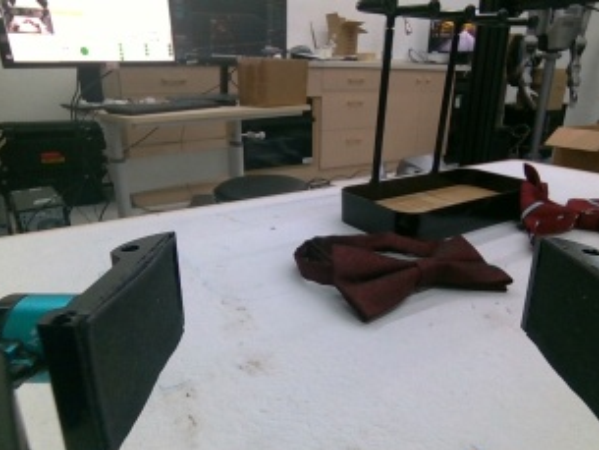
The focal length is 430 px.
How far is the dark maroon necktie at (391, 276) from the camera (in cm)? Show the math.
True size ≈ 13.3 cm
Edges: (308, 280), (502, 271)
Apparent size = √((502 − 308)² + (280 − 271)²) = 194 px
Distance from the camera = focal length × true size / apparent size = 430 × 13.3 / 194 = 29.5 cm
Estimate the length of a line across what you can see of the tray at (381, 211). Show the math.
True size ≈ 17.5 cm
Edges: (342, 203), (519, 203)
Apparent size = 519 − 342 = 177 px
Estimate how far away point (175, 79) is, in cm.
237.5
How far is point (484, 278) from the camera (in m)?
0.282
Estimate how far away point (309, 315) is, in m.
0.254
